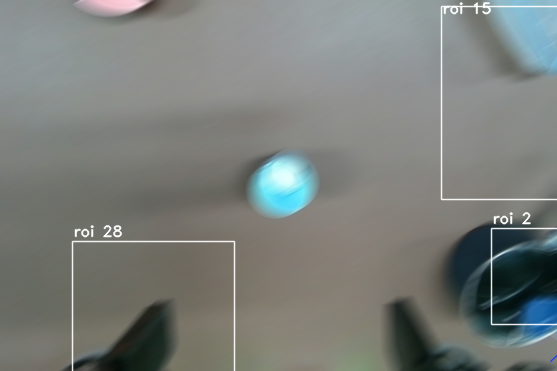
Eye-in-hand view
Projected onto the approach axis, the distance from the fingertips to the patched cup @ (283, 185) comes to 376 millimetres.
